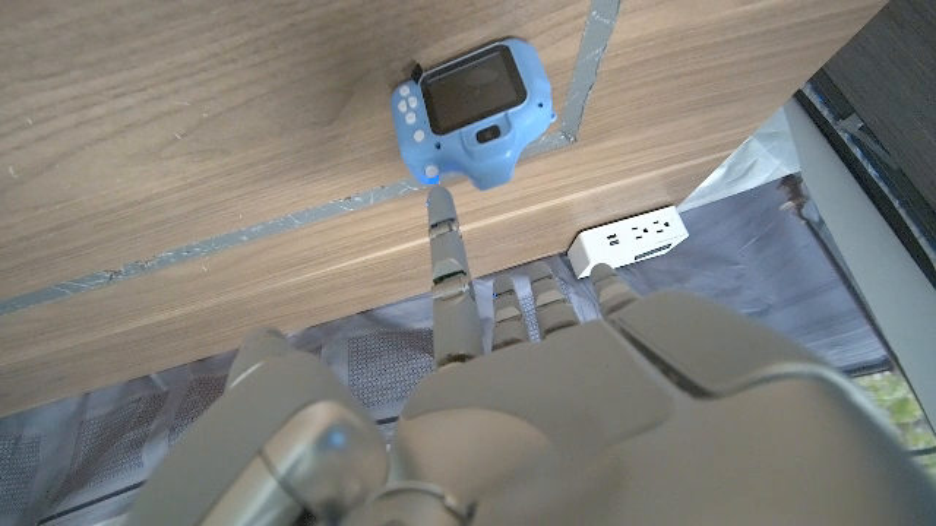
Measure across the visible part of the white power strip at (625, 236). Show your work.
Physical size ≈ 6.7 cm
Edge pixels: (620, 219), (633, 264)
Size in pixels = √((633 - 620)² + (264 - 219)²) = 47 px
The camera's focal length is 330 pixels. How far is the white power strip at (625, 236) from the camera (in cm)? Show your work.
Distance from the camera = focal length × physical size / size in pixels = 330 × 6.7 / 47 = 47.0 cm
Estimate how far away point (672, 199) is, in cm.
44.0
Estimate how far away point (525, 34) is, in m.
0.175
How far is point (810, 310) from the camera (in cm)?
42.0
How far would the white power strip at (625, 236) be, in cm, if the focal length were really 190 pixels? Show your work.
Distance from the camera = focal length × physical size / size in pixels = 190 × 6.7 / 47 = 27.1 cm
